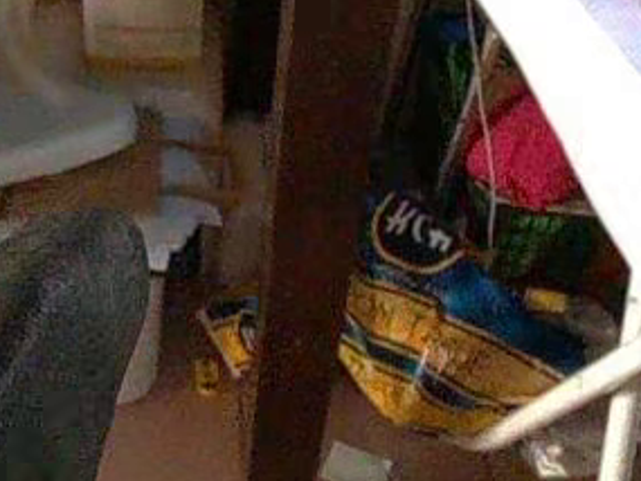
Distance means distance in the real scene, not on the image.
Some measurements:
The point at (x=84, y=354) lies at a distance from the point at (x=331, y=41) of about 0.440 m.
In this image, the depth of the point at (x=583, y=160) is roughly 0.279 m.
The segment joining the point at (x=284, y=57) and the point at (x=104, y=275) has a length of 0.446 m.
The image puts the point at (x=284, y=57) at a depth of 0.522 m.
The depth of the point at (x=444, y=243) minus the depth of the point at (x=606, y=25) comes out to 0.649 m.
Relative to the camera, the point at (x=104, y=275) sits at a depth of 0.089 m.
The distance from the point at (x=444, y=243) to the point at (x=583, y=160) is 0.655 m.
